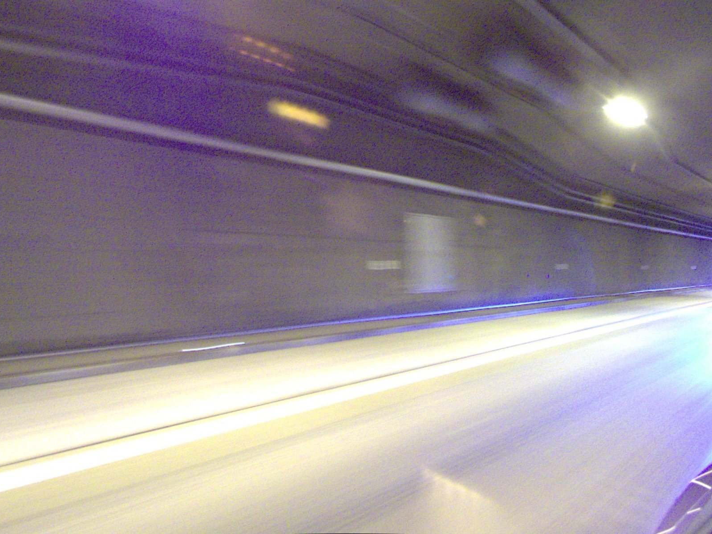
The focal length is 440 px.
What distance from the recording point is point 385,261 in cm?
1105

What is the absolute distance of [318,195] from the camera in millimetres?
9706

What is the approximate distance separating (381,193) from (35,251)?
7212mm

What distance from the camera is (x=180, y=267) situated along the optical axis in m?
7.61

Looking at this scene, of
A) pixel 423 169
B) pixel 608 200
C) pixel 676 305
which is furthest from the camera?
pixel 608 200

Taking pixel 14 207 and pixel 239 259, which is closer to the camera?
pixel 14 207

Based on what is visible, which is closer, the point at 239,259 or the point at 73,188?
the point at 73,188

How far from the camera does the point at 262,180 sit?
8.72 m

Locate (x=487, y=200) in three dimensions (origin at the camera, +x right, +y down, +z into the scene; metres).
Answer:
(4.21, -2.05, 14.18)

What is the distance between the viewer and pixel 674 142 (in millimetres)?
13349

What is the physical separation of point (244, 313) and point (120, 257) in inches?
92.7

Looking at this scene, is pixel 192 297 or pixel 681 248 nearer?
pixel 192 297

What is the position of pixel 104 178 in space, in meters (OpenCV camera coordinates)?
(-3.94, -1.33, 6.85)

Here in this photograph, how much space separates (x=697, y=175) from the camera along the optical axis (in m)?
17.2

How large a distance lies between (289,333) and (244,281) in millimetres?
1295

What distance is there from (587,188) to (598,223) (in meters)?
1.91

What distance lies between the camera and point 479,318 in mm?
11885

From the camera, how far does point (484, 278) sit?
14.0m

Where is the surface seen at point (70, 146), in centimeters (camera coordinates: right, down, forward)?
(-428, -174, 654)

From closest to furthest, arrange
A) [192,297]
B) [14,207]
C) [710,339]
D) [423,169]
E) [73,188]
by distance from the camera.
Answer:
[14,207], [73,188], [192,297], [710,339], [423,169]

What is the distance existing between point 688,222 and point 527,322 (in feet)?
74.9

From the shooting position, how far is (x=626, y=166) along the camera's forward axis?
15608mm

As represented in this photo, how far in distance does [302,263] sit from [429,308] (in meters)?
4.34
